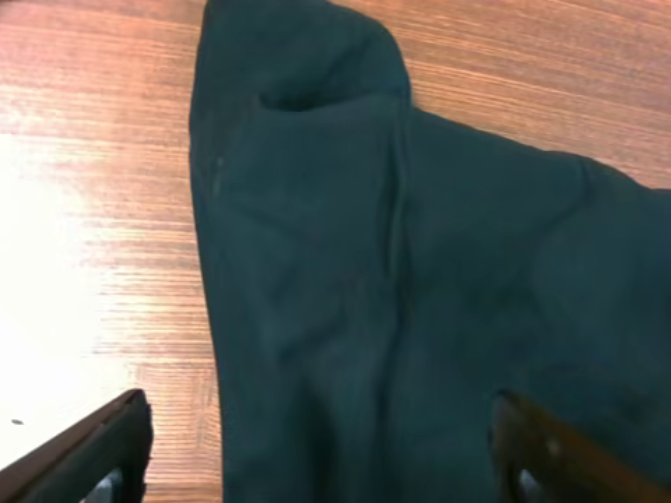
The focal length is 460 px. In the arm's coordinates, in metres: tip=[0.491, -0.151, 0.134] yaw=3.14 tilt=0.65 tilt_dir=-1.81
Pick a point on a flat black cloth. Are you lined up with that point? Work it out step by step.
Flat black cloth: pixel (408, 281)
Spot straight below the gripper: (274, 367)
Offset right in the picture ~ 0.072 m
Offset up in the picture ~ 0.045 m
Picture right, in the arm's axes = (cos(yaw), sin(yaw)) = (cos(3.14), sin(3.14)) = (-1.000, 0.002)
Picture up, in the arm's axes = (-sin(yaw), cos(yaw)) = (-0.002, -1.000)
Move = offset right * picture right + offset up * picture up = 0.072 * (-1.000, 0.002) + 0.045 * (-0.002, -1.000) = (-0.072, -0.045) m
Goal = tip + move = (0.491, -0.151) + (-0.072, -0.045) = (0.419, -0.196) m
Length of the move = sqrt((-0.072)**2 + (-0.045)**2) = 0.085 m
Lined up (within 0.02 m)? 0.085 >= 0.02, so no
